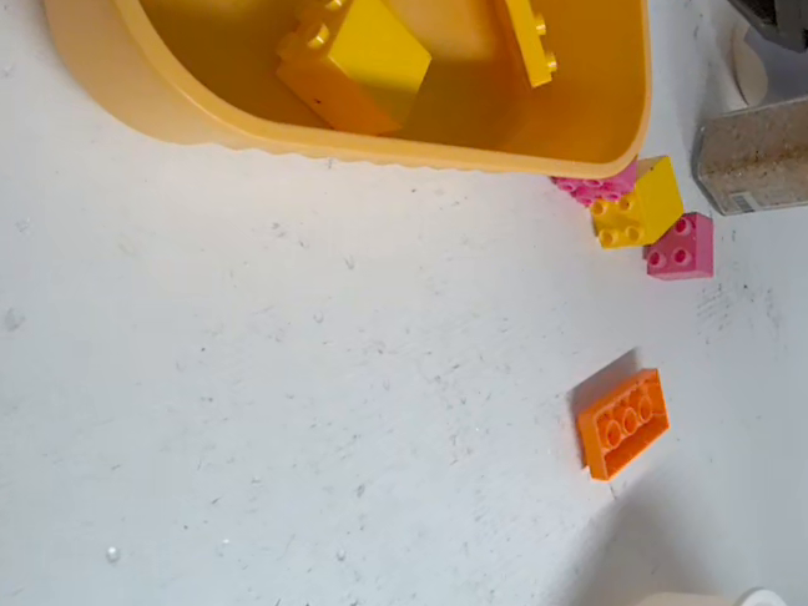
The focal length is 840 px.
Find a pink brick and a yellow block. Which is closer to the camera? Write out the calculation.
Pink brick: at (678, 257), depth ≈ 46.5 cm
Yellow block: at (354, 59), depth ≈ 28.7 cm
Compare the depths: 28.7 < 46.5
Answer: yellow block
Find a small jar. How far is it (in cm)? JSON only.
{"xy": [786, 152], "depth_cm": 49.3}
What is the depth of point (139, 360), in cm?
25.7
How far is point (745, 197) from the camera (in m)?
0.52
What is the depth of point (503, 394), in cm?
37.8
